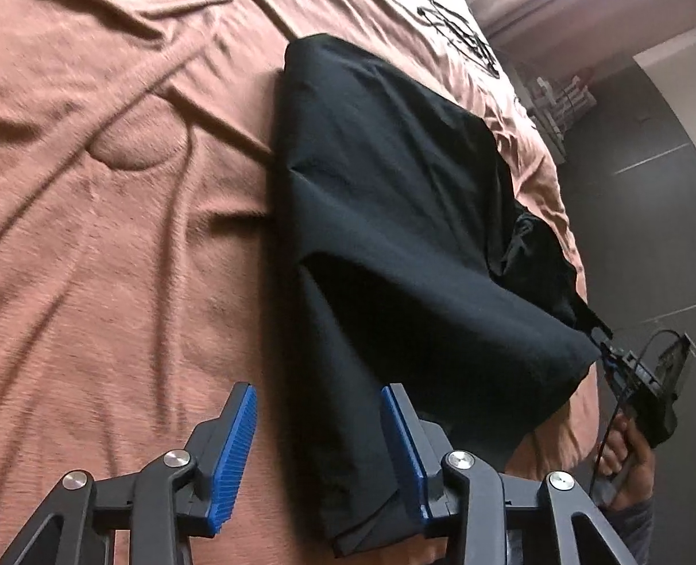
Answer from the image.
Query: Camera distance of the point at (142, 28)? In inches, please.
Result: Approximately 6 in.
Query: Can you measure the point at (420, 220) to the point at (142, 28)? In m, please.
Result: Estimated: 0.22 m.
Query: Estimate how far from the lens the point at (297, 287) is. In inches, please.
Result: Somewhere near 6 in.
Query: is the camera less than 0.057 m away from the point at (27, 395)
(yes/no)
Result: No.
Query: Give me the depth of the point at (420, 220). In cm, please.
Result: Approximately 21 cm.
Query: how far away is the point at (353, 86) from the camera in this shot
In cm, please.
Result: Approximately 20 cm.
